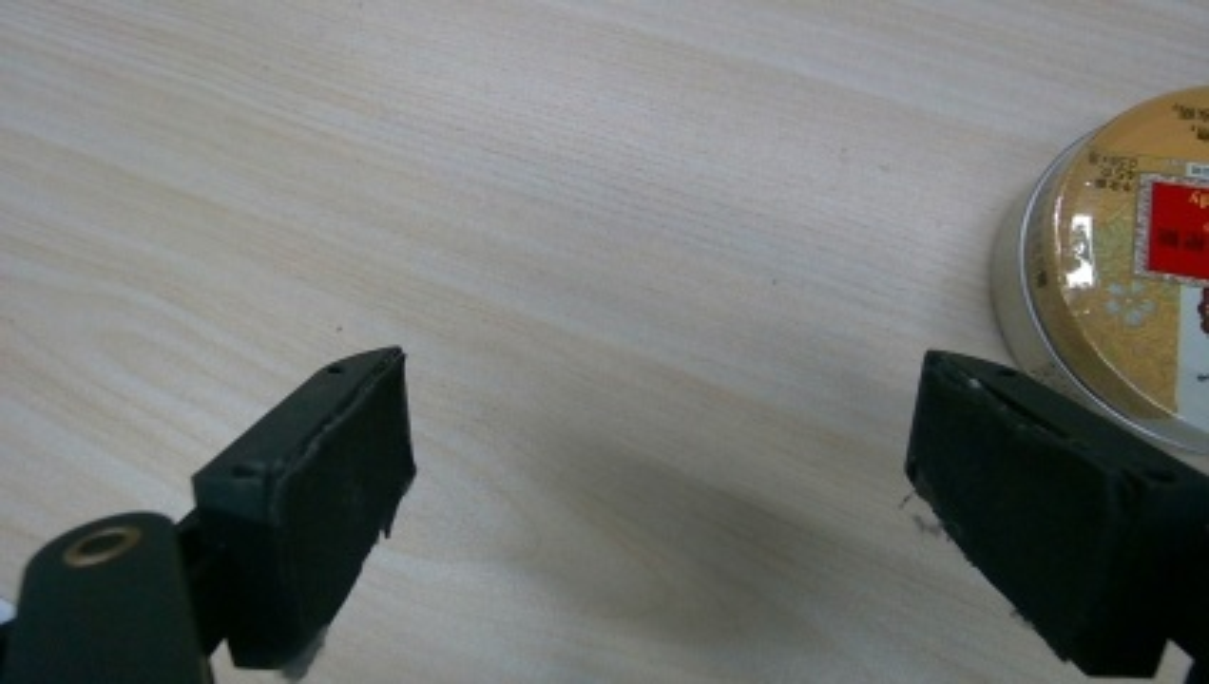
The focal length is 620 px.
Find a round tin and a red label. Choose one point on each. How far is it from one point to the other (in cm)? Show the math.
Round tin: at (1102, 249), depth ≈ 11.5 cm
Red label: at (1176, 257), depth ≈ 11.3 cm
Gap in the image plane ≈ 1.2 cm
Depth gap = 11.5 - 11.3 = 0.2 cm
Total distance = sqrt(gap in the image plane^2 + depth gap^2) = sqrt(1.2^2 + 0.2^2) = 1.2 cm
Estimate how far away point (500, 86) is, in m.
0.164
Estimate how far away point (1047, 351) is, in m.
0.122
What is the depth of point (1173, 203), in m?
0.116
